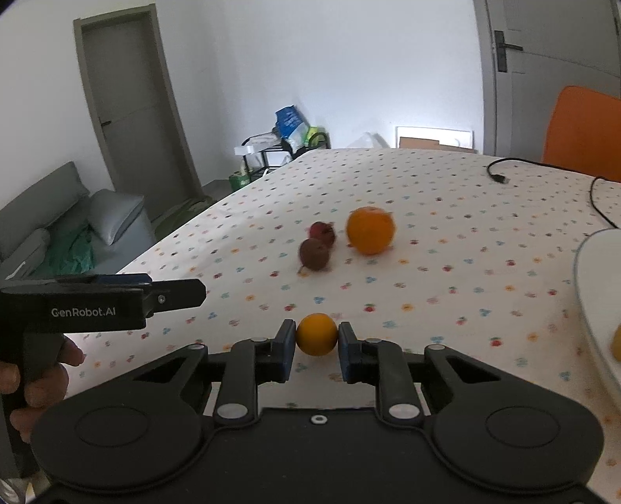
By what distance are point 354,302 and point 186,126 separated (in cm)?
283.6

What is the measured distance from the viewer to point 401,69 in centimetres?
135.0

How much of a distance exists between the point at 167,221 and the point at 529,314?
2.598 m

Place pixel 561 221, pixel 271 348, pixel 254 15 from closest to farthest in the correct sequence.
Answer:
1. pixel 271 348
2. pixel 561 221
3. pixel 254 15

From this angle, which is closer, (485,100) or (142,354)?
(142,354)

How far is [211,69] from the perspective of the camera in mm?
1954

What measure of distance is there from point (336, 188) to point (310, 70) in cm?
164.7

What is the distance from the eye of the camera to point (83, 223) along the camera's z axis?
4.854 feet

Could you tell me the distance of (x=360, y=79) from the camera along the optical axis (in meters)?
1.507

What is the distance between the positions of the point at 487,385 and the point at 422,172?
1.206ft

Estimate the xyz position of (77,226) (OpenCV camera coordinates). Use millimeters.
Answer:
(-1507, -176, 1449)

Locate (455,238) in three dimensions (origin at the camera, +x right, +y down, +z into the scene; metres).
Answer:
(0.130, -0.013, 0.241)

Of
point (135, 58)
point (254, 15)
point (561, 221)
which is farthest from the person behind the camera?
point (135, 58)

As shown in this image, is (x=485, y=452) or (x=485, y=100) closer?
(x=485, y=452)

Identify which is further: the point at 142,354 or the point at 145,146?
the point at 145,146

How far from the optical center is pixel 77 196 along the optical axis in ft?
4.962

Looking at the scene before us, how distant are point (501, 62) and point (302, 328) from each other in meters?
1.635

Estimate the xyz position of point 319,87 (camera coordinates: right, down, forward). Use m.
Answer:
(0.049, -1.053, 1.673)

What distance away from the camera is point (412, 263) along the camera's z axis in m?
0.225

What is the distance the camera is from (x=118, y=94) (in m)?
1.789

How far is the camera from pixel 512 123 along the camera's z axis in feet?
3.807

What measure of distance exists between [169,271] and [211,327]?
0.368 ft

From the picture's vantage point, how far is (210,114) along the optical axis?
224.4 cm
